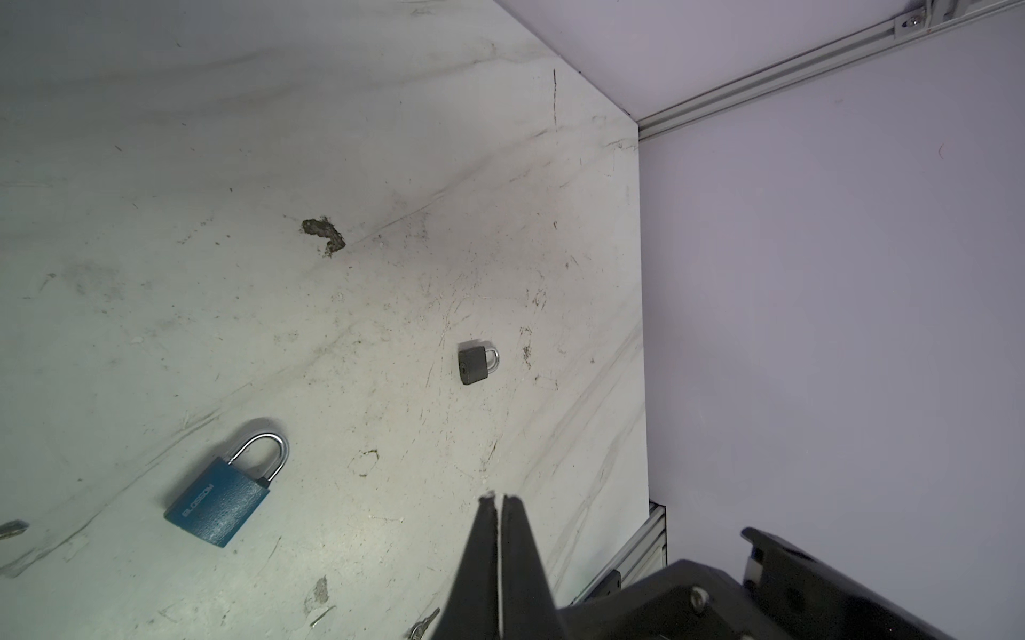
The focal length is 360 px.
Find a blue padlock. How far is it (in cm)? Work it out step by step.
Pixel: (222, 498)
Endpoints: (209, 465), (258, 505)
Size in the image = √((258 − 209)² + (505 − 465)²) = 63 px
Real size ≈ 3.7 cm
Distance from the camera = focal length × real size ÷ size in the image = 360 × 3.7 ÷ 63 = 21.1 cm
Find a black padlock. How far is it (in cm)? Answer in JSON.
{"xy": [475, 367], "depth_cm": 36.1}
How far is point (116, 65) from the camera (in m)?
0.195
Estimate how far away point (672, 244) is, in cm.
71.3
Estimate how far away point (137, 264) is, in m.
0.199
